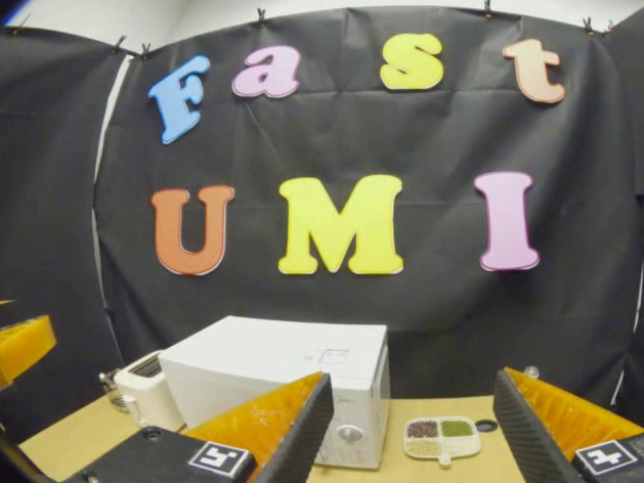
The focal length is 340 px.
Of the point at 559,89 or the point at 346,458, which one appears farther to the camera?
the point at 559,89

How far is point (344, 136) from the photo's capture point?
3.000ft

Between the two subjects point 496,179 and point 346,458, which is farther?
point 496,179

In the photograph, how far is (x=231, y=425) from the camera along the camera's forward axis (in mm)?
97

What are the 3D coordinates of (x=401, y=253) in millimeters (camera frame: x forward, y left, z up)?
(881, -218, -37)

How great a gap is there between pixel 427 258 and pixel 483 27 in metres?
0.887

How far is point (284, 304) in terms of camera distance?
0.973 m

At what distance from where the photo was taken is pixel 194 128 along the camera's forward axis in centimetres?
101.0

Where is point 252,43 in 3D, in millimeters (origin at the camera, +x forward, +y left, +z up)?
(952, 305, 790)

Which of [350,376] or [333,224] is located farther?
[333,224]

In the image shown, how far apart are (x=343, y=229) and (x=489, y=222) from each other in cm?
40.8

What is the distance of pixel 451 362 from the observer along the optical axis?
0.837 m

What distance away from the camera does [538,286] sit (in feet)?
2.467

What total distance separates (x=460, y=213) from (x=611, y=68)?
32.23 inches

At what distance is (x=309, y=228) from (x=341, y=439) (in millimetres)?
650

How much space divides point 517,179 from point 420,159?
0.280m

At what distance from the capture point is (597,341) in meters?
0.680

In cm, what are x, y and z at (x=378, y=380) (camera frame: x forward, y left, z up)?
(53.8, -9.0, -28.4)

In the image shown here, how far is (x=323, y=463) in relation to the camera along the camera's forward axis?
506 mm

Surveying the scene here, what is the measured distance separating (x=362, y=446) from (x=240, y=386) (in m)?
0.245

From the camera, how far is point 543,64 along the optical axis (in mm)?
686
